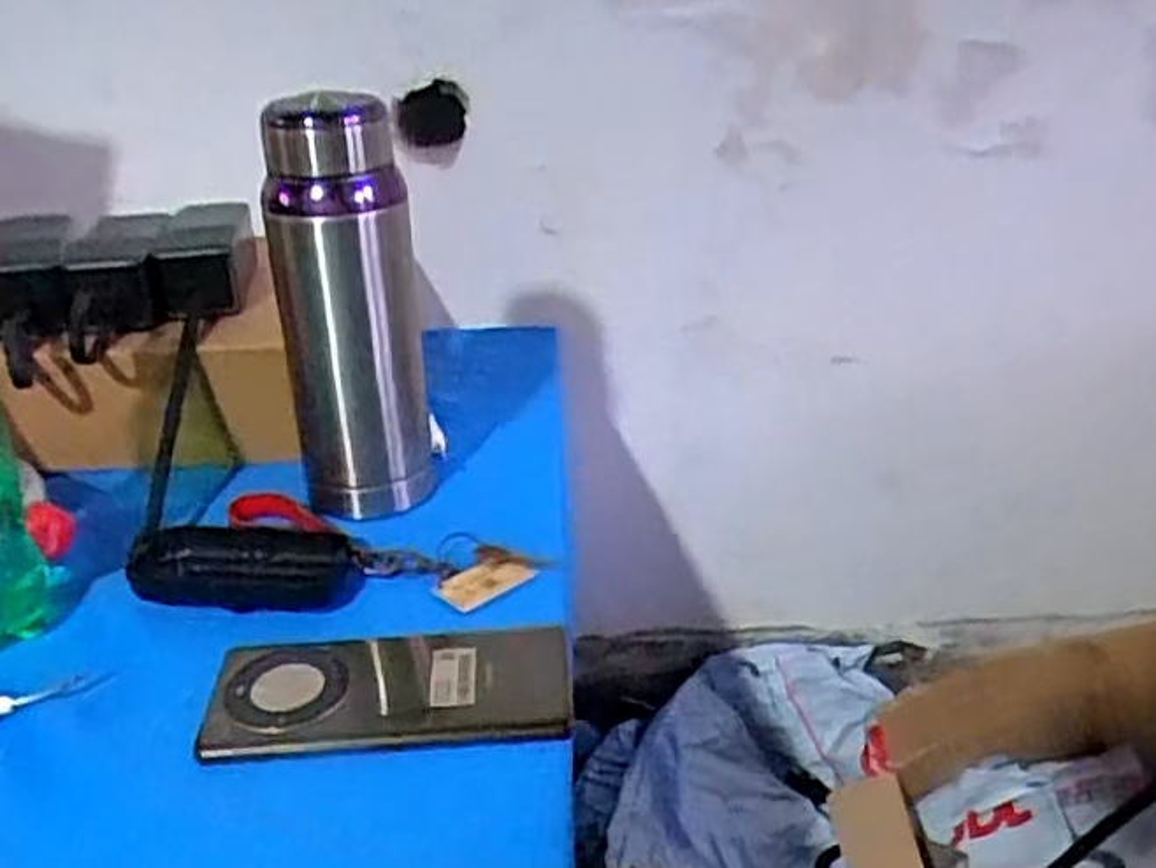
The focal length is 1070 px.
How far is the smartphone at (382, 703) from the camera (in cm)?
49.2
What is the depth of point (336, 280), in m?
0.586
